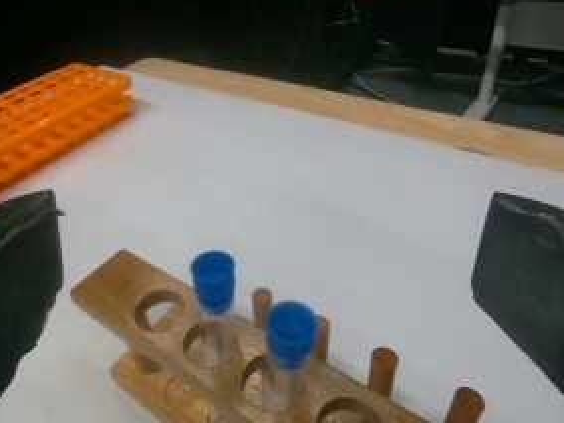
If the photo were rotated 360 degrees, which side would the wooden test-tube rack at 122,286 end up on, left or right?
Left
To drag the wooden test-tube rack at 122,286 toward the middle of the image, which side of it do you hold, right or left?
Right
